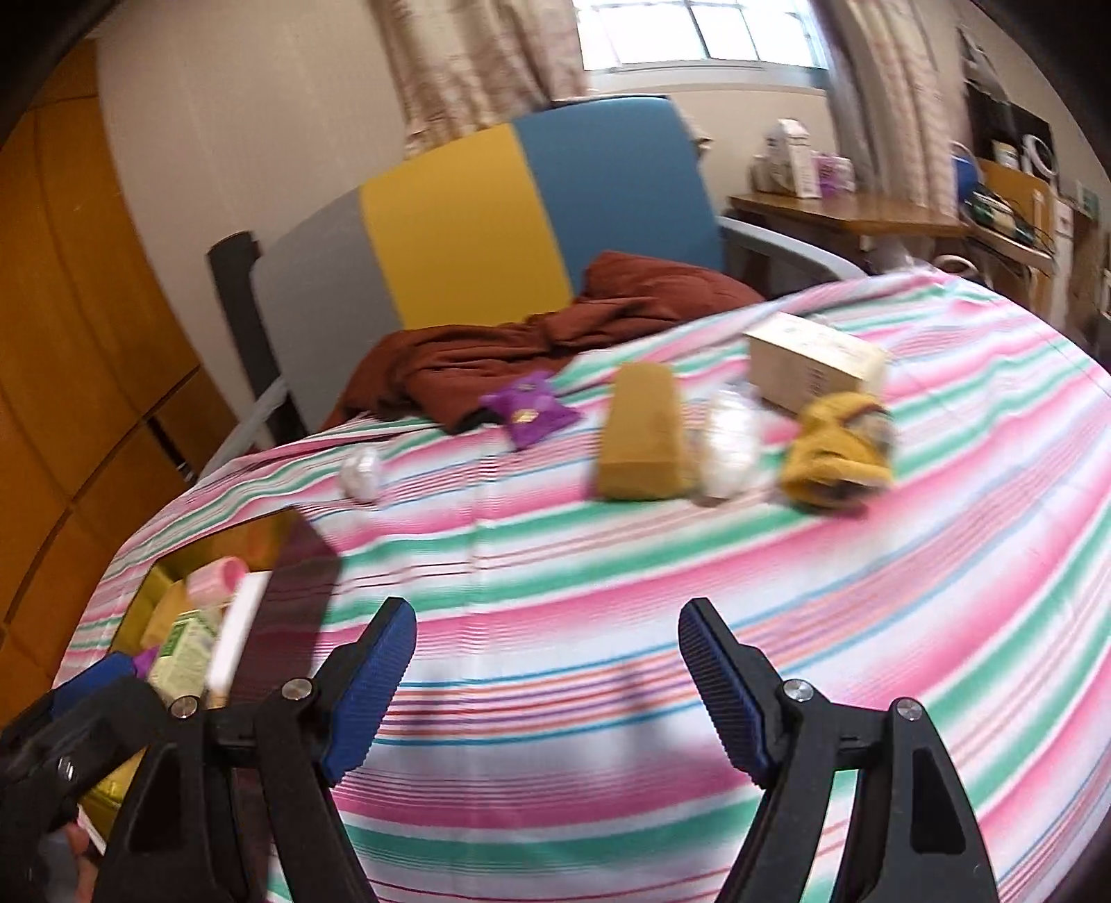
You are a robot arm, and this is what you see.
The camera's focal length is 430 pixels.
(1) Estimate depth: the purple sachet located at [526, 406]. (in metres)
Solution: 0.318 metres
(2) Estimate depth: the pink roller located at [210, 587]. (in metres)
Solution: 0.263 metres
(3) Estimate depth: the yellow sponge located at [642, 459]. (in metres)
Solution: 0.220 metres
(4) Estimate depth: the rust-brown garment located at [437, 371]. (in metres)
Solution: 0.368 metres
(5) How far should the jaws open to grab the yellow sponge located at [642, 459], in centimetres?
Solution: 4.5 centimetres
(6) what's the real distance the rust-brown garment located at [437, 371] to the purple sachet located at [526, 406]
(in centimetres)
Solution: 10.7 centimetres
